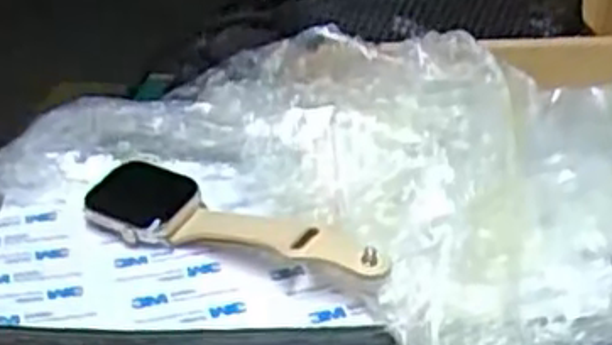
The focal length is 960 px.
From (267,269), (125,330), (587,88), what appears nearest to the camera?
(125,330)

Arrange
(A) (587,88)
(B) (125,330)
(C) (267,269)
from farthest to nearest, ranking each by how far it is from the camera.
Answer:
(A) (587,88) > (C) (267,269) > (B) (125,330)

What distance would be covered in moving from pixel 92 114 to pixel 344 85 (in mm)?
112

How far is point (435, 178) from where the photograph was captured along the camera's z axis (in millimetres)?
329

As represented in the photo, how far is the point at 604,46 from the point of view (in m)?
0.422

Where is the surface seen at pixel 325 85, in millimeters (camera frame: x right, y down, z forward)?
(8, -35, 395)

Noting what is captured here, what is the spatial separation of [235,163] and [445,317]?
127 mm

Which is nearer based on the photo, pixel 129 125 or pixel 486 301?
pixel 486 301

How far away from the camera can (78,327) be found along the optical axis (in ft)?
1.044

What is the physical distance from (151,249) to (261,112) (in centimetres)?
7.4

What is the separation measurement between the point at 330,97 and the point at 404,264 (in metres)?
0.096

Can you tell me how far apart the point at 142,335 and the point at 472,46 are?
0.183 m

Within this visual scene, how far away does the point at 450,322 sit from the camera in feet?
1.004

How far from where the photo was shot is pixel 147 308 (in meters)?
0.325

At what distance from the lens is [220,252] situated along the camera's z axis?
35.4 cm

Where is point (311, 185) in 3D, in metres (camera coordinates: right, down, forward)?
(0.002, 0.005, 0.369)

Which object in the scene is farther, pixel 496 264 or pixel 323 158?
pixel 323 158

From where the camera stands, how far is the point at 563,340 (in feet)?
1.003

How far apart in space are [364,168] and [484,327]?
0.087 metres

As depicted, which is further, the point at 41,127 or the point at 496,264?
the point at 41,127

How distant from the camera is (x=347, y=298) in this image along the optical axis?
0.327m

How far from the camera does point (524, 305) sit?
322 mm

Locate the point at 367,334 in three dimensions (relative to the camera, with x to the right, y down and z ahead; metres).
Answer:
(0.020, 0.053, 0.317)
